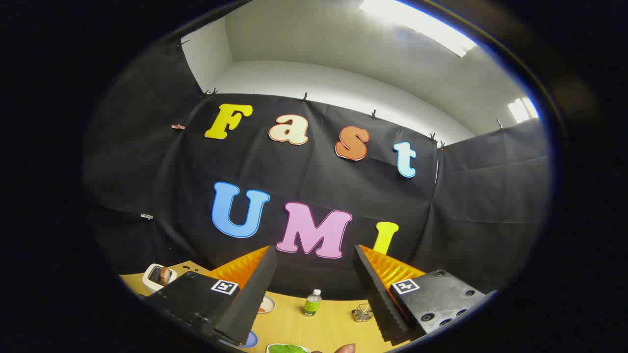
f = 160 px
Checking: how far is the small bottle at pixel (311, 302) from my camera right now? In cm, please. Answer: 47.7 cm
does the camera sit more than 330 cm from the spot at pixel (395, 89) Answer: no
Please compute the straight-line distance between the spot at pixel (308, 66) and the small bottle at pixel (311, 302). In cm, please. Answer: 215.2 cm
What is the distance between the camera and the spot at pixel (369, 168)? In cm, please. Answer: 88.7 cm
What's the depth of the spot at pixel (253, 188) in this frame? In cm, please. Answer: 79.4 cm
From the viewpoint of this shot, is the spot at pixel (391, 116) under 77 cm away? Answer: no
